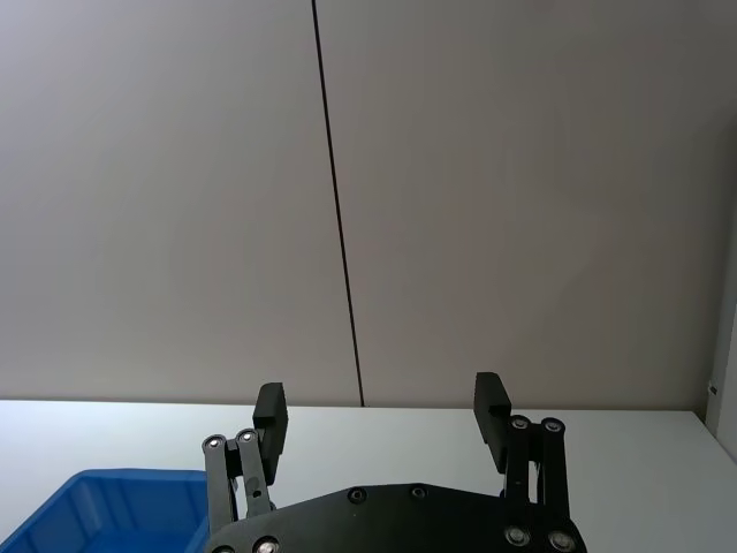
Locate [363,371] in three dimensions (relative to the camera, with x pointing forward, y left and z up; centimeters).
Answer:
(63.5, 0.4, -13.2)

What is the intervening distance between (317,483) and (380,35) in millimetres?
501

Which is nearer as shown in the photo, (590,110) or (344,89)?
(590,110)

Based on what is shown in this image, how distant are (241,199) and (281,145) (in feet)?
0.295

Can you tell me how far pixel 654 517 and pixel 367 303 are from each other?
14.74 inches

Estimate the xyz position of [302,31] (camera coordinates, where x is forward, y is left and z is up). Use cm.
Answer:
(50.4, 7.2, 27.5)

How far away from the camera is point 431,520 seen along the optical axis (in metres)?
0.104

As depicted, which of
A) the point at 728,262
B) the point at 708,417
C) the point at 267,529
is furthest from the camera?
the point at 708,417

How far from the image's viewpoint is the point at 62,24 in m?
0.549

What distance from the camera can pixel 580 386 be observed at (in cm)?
58.0

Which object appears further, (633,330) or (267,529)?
(633,330)

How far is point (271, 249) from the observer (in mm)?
599

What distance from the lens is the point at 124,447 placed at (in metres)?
0.608

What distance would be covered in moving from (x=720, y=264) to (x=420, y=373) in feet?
1.213

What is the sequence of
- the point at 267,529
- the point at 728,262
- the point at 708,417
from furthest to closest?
the point at 708,417, the point at 728,262, the point at 267,529

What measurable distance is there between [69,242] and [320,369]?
1.338 feet

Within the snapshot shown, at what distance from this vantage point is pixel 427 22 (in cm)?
47.5

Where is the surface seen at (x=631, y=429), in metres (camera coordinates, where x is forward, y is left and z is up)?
(0.539, -0.318, -0.182)

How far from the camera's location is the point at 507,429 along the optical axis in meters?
0.150

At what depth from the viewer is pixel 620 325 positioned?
54.2 cm

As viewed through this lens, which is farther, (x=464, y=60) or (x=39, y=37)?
(x=39, y=37)

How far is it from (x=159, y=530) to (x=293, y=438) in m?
0.182

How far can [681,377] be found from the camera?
547mm
